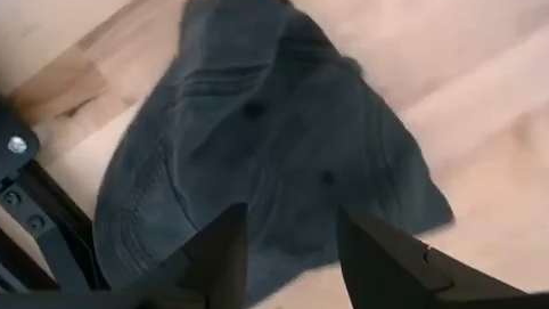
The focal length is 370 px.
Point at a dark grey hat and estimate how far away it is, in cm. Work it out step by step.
Pixel: (263, 129)
Endpoints: (98, 202), (369, 88)
Apparent size = √((369 − 98)² + (202 − 88)²) = 294 px
Physical size ≈ 17.0 cm
Depth = focal length × physical size / apparent size = 370 × 17.0 / 294 = 21.4 cm
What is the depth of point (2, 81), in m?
0.214
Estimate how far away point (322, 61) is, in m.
0.197
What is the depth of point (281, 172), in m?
0.207
